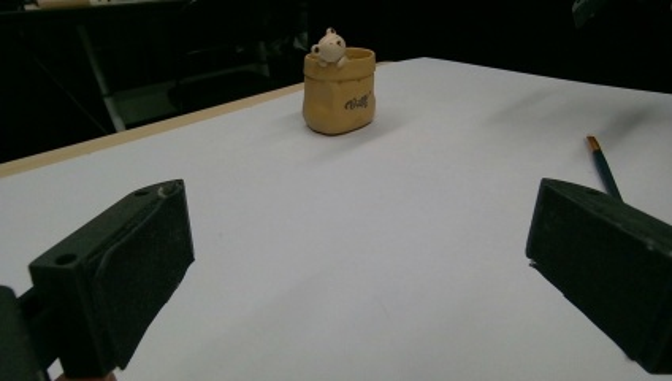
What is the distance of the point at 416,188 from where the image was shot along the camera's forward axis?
0.29 meters

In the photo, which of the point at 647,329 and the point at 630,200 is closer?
the point at 647,329

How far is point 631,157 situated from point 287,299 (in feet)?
1.11

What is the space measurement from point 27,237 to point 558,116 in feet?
1.74

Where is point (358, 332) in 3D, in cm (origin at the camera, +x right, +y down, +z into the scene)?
(1.2, 7.2, 17.5)

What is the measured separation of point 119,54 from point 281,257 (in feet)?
5.18

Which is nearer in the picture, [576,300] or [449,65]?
[576,300]

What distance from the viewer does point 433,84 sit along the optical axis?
1.736 feet

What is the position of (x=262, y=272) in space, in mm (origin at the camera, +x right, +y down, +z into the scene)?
(-46, 50, 213)

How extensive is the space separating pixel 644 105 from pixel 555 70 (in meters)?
0.25

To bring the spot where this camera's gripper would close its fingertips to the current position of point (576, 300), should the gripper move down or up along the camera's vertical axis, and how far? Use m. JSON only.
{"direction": "down", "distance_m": 0.024}

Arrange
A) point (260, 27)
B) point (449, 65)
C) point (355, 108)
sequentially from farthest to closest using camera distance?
point (260, 27) → point (449, 65) → point (355, 108)

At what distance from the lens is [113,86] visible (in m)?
1.43

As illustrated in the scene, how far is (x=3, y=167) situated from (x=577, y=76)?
34.13 inches

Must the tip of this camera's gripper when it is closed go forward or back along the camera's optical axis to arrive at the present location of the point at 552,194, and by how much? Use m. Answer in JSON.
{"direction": "back", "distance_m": 0.027}

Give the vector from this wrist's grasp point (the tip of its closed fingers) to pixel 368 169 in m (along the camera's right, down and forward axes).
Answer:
(0.020, -0.022, 0.205)

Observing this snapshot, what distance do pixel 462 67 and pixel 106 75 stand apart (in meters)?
1.43

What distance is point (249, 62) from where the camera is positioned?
62.34 inches

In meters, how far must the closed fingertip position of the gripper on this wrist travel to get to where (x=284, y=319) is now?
0.10

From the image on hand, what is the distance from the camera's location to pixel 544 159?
0.32 m

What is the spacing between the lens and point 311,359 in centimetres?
16.3

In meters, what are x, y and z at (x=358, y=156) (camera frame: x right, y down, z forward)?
(0.022, -0.034, 0.339)

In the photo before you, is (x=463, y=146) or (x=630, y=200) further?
(x=463, y=146)

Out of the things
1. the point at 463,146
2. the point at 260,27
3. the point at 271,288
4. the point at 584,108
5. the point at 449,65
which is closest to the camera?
the point at 271,288

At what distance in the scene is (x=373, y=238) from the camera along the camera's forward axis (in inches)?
9.29

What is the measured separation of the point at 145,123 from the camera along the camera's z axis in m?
1.57

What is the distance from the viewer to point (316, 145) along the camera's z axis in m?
0.36
